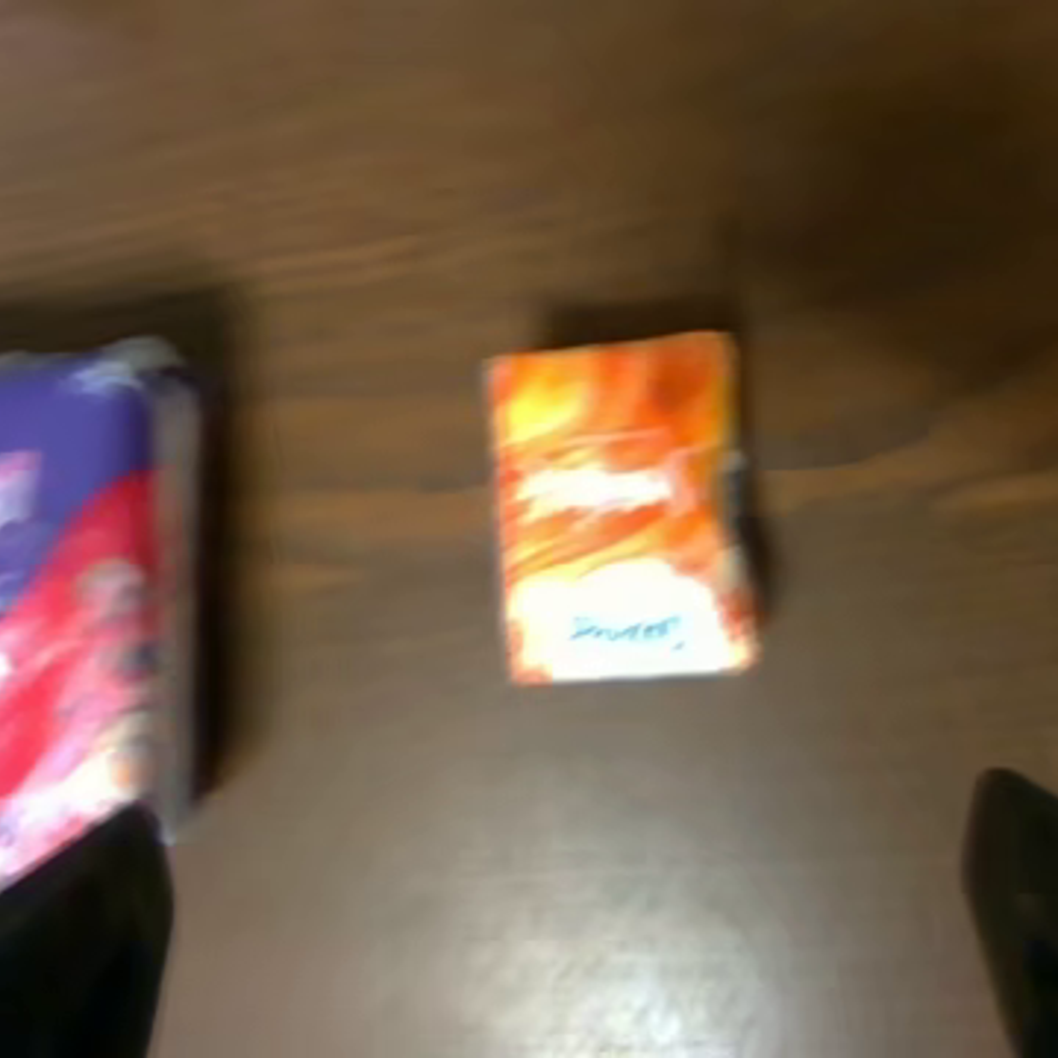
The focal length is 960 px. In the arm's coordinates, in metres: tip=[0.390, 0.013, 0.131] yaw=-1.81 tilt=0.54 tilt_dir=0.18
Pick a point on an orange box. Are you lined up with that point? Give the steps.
Orange box: at (627, 598)
Spot straight below the gripper: (681, 706)
Gap right in the image ≈ -0.008 m
Gap up in the image ≈ 0.026 m
Image right, in the arm's axes = (cos(yaw), sin(yaw)) = (cos(-1.81), sin(-1.81)) = (-0.237, -0.972)
Image up, in the arm's axes = (-sin(yaw), cos(yaw)) = (0.972, -0.237)
Move = gap right * image right + gap up * image up = -0.008 * (-0.237, -0.972) + 0.026 * (0.972, -0.237) = (0.027, 0.002) m
Target = tip + move = (0.390, 0.013) + (0.027, 0.002) = (0.417, 0.015) m
Length of the move = sqrt(0.027^2 + 0.002^2) = 0.027 m
Lined up (within 0.02 m)? 0.027 >= 0.02, so no
